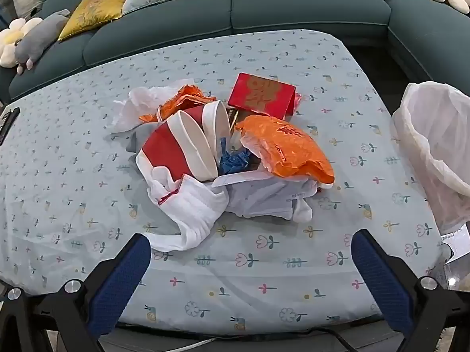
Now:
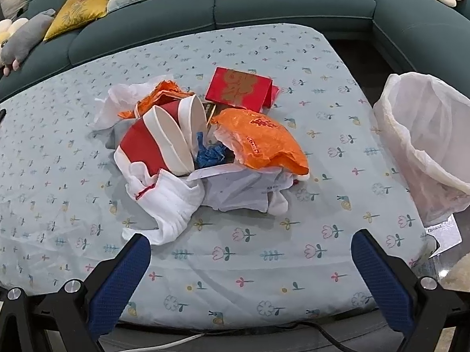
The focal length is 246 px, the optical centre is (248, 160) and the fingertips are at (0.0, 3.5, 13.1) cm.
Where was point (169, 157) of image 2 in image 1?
[194, 163]
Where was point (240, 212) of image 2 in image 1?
[264, 219]
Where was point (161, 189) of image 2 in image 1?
[184, 194]
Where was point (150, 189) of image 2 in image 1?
[173, 194]
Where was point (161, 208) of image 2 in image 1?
[184, 213]
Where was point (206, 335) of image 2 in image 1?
[218, 340]
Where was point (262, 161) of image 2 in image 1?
[290, 169]
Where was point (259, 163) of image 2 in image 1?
[288, 172]
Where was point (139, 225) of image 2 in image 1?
[160, 230]
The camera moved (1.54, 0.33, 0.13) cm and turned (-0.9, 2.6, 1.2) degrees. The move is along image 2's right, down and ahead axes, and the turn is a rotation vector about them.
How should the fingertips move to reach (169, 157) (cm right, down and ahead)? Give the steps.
Same point in image 1: (194, 163)
Lens distortion: too large to triangulate
Depth by eye ≈ 26.7 cm
Right of the camera ≈ -8.9 cm
Down from the camera ≈ -0.4 cm
Offset = (right, down, depth) - fingertips = (-8.9, -0.4, 26.7) - (0.0, 3.5, 13.1) = (-8.9, -3.9, 13.6) cm
Between the fingers? no
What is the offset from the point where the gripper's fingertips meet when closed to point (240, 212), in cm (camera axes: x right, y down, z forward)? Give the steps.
Same point in image 1: (264, 219)
Lens distortion: small
Without the rotation = (264, 219) rotated by (0.9, -2.6, -1.2) degrees = (254, 215)
Parallax in x = 254 - 240 = 14 px
Pixels from centre = 254 - 248 = 6 px
Depth = (focal length * move right - pixels from centre * move ahead) / parallax = (246 * 1.54 - 6 * 0.13) / 14 = (378.84 - 0.78) / 14 = 378.06 / 14 = 27.0 cm
Right of the camera = (x - centre x) * depth / focal length = (240 - 248) * 27.0 / 246 = -0.9 cm
Down from the camera = (y - centre y) * depth / focal length = (212 - 160) * 27.0 / 246 = 5.7 cm
Offset = (right, down, depth) - fingertips = (-0.9, 5.7, 27.0) - (0.0, 3.5, 13.1) = (-0.9, 2.2, 13.9) cm
Between the fingers? no
